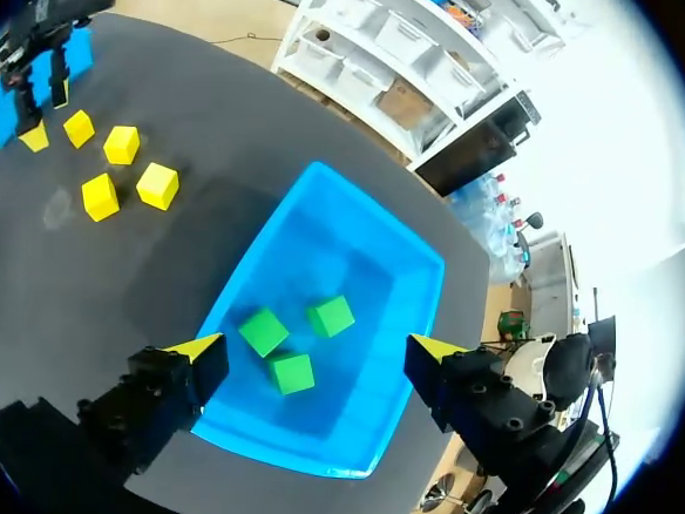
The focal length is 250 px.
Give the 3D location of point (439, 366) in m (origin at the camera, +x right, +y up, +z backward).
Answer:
(0.035, -0.039, -0.077)

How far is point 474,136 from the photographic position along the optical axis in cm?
115.4

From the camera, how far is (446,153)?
4.379 feet

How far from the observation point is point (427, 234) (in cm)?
35.8

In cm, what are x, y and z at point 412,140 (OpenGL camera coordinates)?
(45.4, 73.8, -141.5)

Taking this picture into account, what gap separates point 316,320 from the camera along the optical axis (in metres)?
0.213

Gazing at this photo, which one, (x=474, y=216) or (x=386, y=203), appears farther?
(x=474, y=216)

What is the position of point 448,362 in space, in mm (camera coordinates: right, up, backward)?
(37, -37, -76)

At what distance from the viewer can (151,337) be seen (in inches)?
6.21

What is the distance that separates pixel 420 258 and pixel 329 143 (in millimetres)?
194

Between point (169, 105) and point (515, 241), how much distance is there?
5.384 ft

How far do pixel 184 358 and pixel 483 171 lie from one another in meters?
1.670

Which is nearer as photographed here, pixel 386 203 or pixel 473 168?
pixel 386 203

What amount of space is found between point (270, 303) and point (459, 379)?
0.181 meters

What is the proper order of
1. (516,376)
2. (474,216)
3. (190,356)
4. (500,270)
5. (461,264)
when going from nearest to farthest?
1. (190,356)
2. (461,264)
3. (516,376)
4. (500,270)
5. (474,216)

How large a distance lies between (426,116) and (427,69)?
0.373 metres

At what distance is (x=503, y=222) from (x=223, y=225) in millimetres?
1488

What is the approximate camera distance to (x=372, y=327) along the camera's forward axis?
26.0 cm

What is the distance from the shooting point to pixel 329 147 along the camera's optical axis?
1.015ft

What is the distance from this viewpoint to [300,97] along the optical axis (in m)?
0.313

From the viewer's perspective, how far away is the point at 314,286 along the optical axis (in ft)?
0.794

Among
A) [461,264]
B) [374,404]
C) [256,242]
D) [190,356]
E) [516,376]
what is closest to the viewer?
[190,356]

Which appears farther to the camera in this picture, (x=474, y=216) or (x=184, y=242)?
(x=474, y=216)
